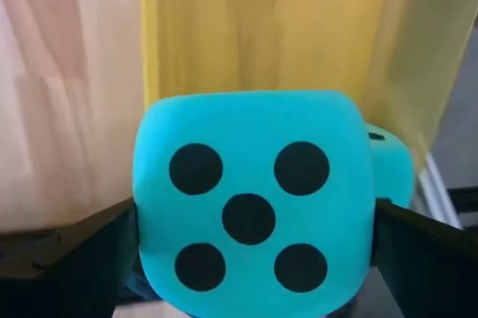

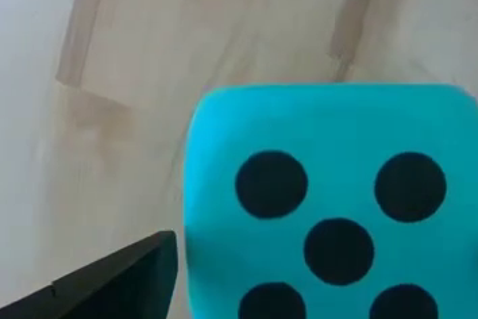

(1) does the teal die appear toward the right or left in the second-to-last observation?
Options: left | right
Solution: left
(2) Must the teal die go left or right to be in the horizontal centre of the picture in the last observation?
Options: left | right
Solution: left
